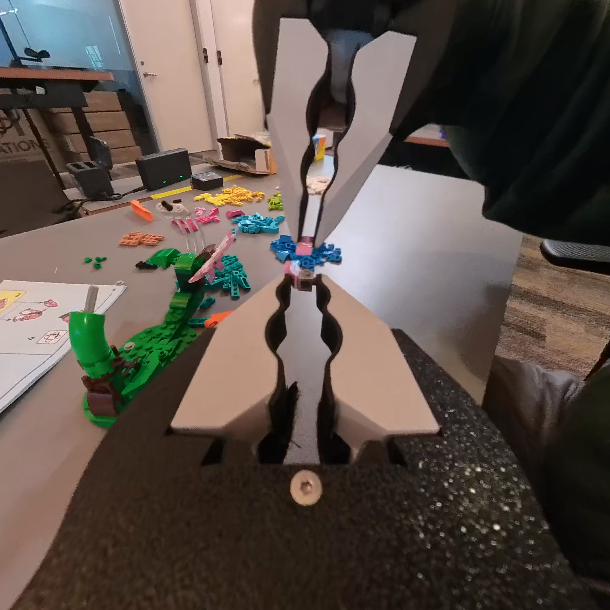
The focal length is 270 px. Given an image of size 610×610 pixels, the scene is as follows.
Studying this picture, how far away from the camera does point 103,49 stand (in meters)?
2.84

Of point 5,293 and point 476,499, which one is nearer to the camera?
point 476,499

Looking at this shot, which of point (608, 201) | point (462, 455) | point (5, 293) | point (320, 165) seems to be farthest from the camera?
point (320, 165)

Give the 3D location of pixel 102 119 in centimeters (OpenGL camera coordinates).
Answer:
(-234.8, 215.0, -304.3)

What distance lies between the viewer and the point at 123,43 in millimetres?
2937

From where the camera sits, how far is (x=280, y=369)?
0.08m

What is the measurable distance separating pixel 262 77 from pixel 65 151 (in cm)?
428.2

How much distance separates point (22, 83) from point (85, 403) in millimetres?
1786

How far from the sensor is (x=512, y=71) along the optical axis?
181 millimetres

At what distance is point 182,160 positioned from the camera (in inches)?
22.83

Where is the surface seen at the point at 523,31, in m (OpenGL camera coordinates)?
(0.139, 0.174, -0.168)

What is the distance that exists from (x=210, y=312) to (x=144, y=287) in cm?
9.0

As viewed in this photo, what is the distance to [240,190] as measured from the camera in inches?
20.77

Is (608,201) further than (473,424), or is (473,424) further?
(608,201)

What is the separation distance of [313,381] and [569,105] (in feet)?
0.90

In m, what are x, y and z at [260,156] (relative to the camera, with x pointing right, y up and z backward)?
(-0.108, 0.356, -0.633)

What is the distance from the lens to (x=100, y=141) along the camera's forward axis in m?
0.46

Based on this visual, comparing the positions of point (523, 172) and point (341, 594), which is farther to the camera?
point (523, 172)

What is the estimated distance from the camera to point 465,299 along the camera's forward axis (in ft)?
0.96

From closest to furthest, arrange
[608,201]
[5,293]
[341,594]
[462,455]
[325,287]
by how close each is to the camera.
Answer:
1. [341,594]
2. [462,455]
3. [325,287]
4. [608,201]
5. [5,293]

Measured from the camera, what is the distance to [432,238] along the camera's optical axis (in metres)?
0.41

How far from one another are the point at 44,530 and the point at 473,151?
1.266 ft

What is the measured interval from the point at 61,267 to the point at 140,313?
149mm
